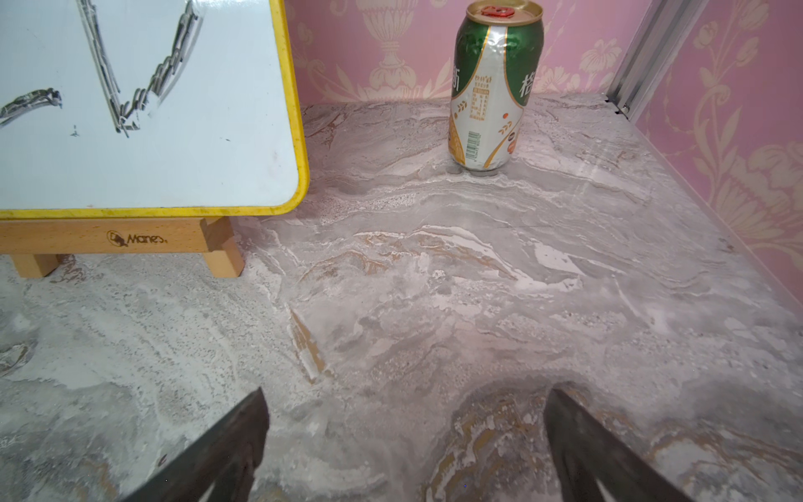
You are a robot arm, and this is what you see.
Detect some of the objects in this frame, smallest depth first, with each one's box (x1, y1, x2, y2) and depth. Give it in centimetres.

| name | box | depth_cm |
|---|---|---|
| whiteboard with yellow frame | [0, 0, 309, 219] | 16.3 |
| green and white can | [448, 0, 544, 171] | 19.4 |

